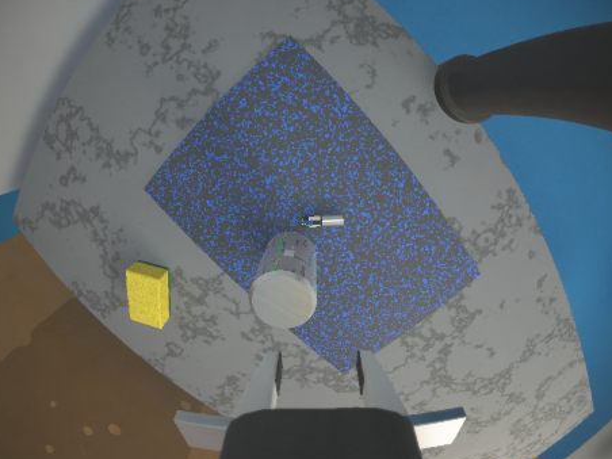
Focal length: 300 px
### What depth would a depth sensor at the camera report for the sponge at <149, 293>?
37.8 cm

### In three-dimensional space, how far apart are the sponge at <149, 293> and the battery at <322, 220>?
26.3 cm

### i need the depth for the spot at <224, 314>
43.0 cm

